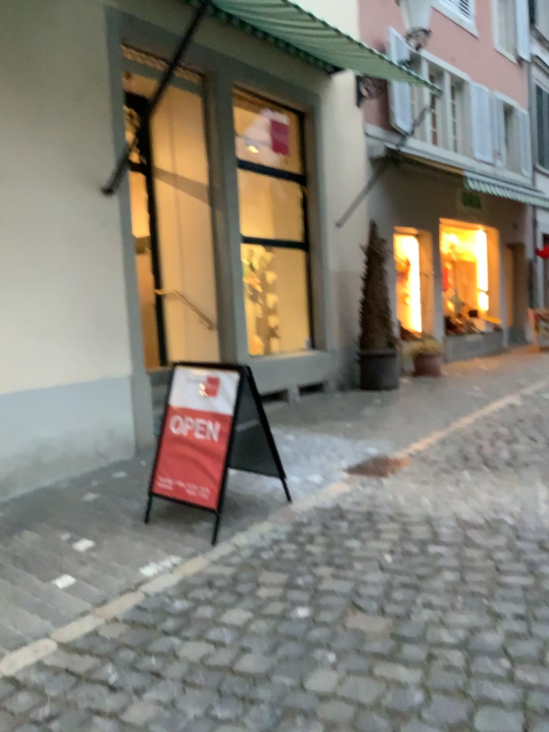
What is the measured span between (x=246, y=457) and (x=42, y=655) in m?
1.80

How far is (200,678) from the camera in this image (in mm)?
2242

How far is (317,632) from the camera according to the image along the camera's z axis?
2.45 meters

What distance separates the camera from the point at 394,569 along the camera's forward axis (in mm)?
2938

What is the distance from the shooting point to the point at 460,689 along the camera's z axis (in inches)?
78.0

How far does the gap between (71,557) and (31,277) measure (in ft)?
7.39

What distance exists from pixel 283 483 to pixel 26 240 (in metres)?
2.65

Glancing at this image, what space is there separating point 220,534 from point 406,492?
1292mm

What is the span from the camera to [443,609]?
250 centimetres

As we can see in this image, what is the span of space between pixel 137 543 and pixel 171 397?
913 mm

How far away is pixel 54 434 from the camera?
15.7 ft

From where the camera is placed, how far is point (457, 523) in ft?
11.2

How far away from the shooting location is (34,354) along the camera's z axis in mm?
4715

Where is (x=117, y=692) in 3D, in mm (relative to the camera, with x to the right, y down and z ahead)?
(-569, 1218, 2227)

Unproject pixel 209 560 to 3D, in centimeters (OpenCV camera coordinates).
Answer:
(-35, 110, 331)

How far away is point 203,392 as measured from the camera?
378 cm

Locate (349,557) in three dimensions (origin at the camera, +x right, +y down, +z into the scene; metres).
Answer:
(0.39, 1.03, 3.15)

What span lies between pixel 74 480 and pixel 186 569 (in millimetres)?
1770
